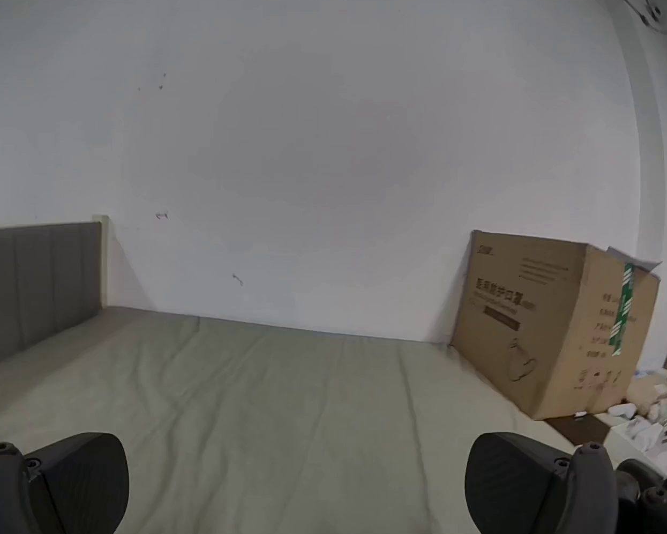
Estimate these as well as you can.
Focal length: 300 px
Could you estimate how far the spot at (310, 330) is from the camera? Roughly is fine.
Answer:
115 centimeters
Tell me the distance from the viewpoint to the spot at (83, 378). Roughly is fine.
Answer:
52 centimeters
Taking 240 centimeters as the threshold, is the spot at (112, 258) beyond it from the camera?
Answer:
No
